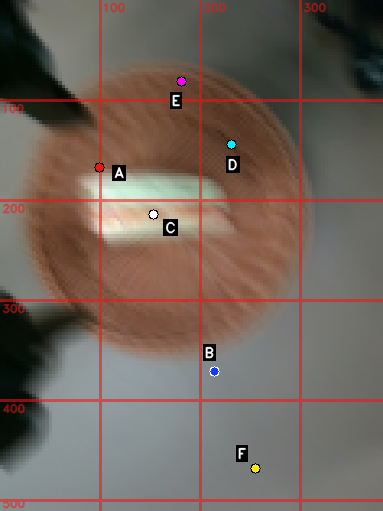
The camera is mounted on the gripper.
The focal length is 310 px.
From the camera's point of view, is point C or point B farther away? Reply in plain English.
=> For point B versus point C, the deeper object is point B.
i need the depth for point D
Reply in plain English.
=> Relative to the camera, point D sits at a depth of 0.341 m.
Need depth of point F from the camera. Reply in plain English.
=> Looking through the camera, point F is about 0.355 m away.
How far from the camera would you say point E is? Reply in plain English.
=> Point E has a depth from the camera of 0.307 m.
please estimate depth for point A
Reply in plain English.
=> Point A lies at roughly 0.359 m from the camera.
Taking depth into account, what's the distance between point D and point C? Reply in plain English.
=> As the crow flies, point D to point C is 0.134 m.
